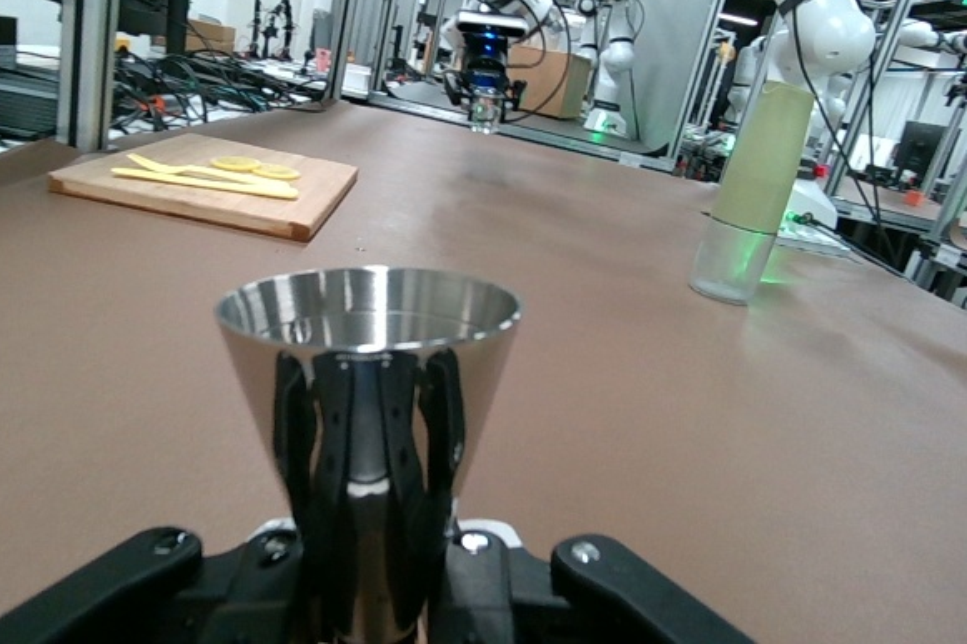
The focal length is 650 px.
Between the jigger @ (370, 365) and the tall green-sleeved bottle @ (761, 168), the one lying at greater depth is the tall green-sleeved bottle.
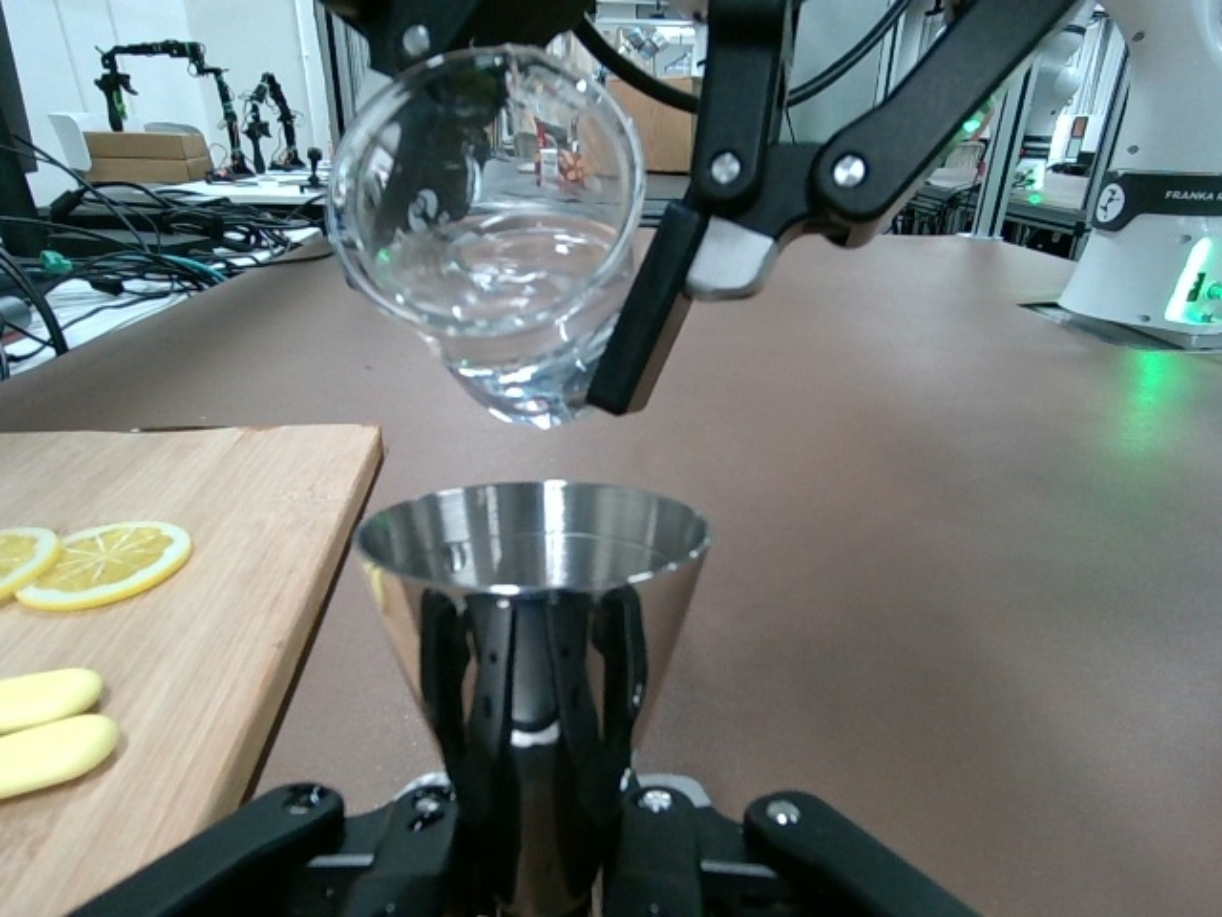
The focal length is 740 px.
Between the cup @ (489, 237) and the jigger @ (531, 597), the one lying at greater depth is the cup.
